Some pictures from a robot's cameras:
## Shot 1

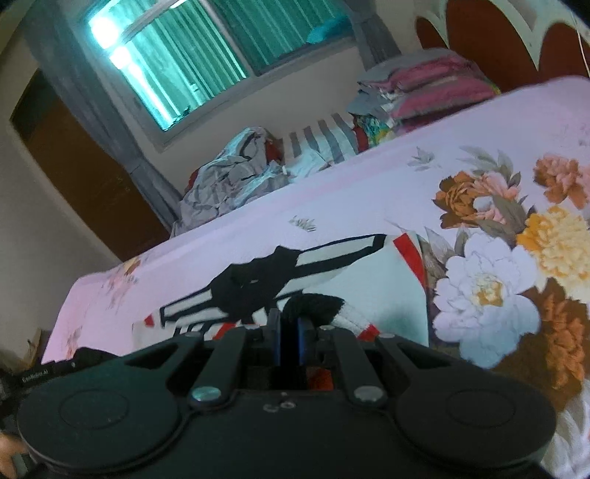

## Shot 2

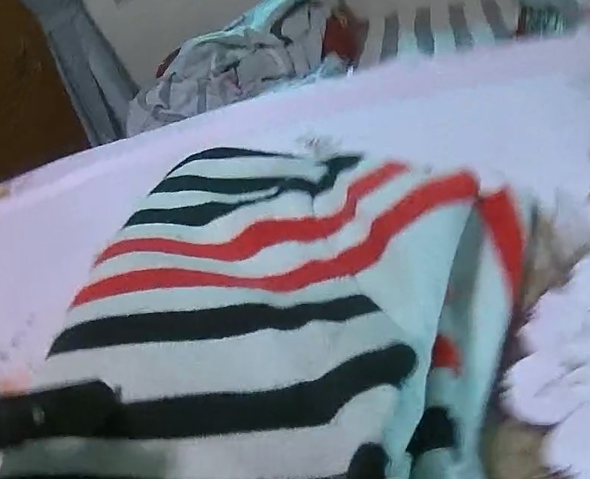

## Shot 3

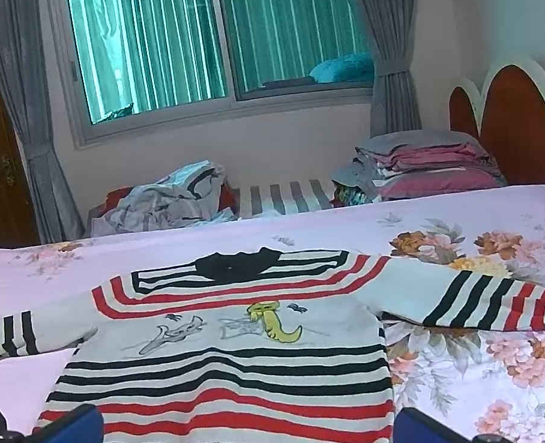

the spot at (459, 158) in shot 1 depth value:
0.358m.
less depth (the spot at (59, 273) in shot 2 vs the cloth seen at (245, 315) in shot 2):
The cloth seen at (245, 315) in shot 2.
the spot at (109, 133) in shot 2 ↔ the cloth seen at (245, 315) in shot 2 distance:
2.014m.
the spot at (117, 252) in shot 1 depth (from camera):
2.396m.
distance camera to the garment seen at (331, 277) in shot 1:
0.335m.
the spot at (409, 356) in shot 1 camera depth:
0.078m.
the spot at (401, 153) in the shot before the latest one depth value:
0.395m.
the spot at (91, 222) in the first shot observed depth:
2.150m.
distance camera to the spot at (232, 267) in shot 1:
0.450m.
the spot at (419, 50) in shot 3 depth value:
2.190m.
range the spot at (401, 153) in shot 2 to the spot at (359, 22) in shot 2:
1.459m.
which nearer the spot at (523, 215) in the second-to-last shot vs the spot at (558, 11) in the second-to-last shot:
The spot at (523, 215) in the second-to-last shot.
